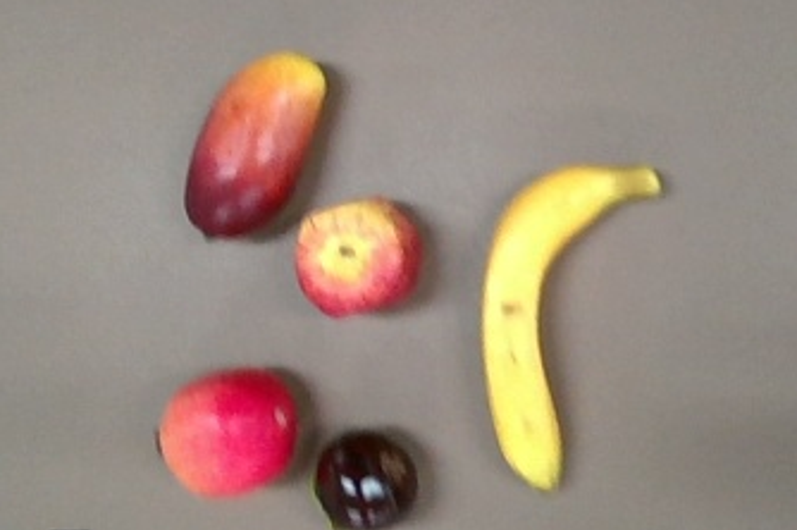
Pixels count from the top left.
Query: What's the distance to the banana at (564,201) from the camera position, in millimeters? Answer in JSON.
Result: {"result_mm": 515}
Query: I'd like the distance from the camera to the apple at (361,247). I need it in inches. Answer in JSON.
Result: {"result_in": 20.0}
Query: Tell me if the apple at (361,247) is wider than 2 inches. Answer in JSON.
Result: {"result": true}
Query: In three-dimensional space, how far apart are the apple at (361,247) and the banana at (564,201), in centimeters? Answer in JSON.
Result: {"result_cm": 11.5}
